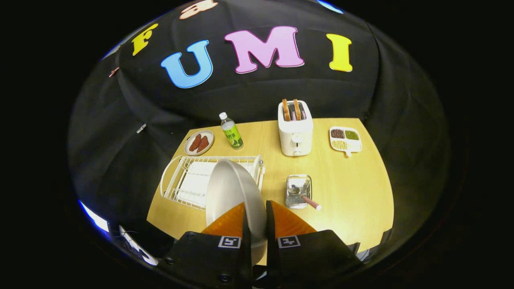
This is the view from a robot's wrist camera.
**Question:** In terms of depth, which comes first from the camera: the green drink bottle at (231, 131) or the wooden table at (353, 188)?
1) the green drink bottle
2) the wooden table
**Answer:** 2)

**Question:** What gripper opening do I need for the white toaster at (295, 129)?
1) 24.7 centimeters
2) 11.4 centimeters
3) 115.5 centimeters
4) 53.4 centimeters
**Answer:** 2)

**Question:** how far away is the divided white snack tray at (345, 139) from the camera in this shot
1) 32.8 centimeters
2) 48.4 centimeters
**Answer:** 2)

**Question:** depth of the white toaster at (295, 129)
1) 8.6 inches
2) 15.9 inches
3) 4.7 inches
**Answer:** 2)

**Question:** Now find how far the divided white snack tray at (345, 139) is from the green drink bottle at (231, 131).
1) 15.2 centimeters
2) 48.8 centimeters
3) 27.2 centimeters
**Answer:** 2)

